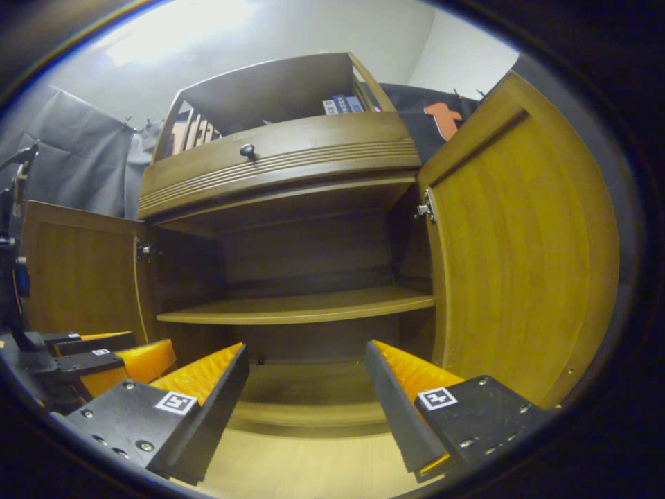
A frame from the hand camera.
- What's the depth to the spot at (431, 224) in millimeters? Number only.
= 308
- Tell me which of the spot at (355, 381) and the spot at (286, 269) is more distant from the lens.
= spot at (286, 269)
- Which one's further back, the spot at (242, 156) or the spot at (261, 274)?
= spot at (261, 274)
- please estimate depth for the spot at (155, 296)
I need it in millimeters. Number only.
= 347
- Estimate how far from the lens the spot at (178, 263) is. I need it in millimeters. Number only.
= 447
